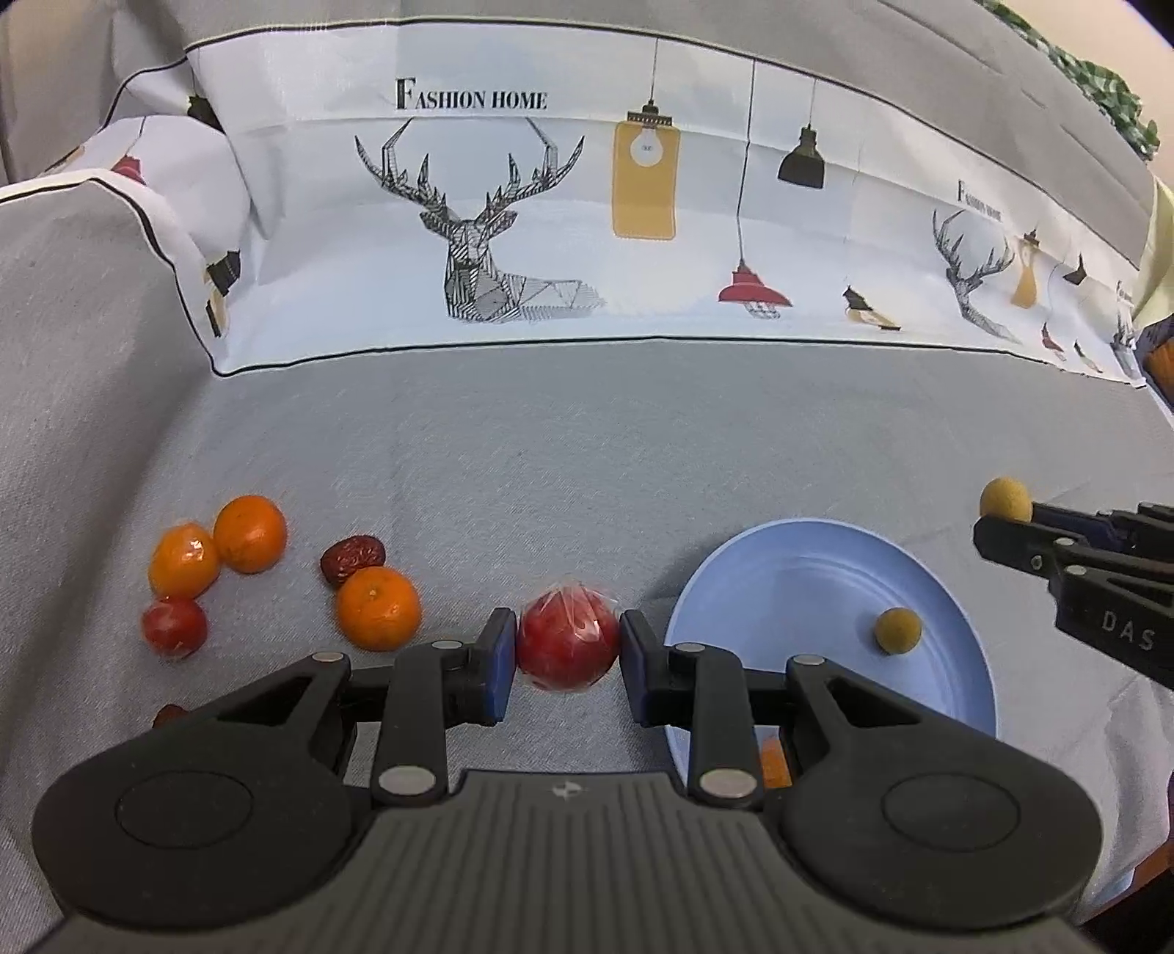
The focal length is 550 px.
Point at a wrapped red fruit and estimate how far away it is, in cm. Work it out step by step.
Pixel: (566, 641)
Edges: (568, 585), (568, 691)
Apparent size = 691 - 585 = 106 px
True size ~ 2.8 cm
Depth = focal length * true size / apparent size = 550 * 2.8 / 106 = 14.5 cm
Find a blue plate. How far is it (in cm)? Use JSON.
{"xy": [793, 579], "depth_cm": 26.8}
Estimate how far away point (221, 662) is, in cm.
21.2
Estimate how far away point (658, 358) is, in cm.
38.1
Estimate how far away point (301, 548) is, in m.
0.26
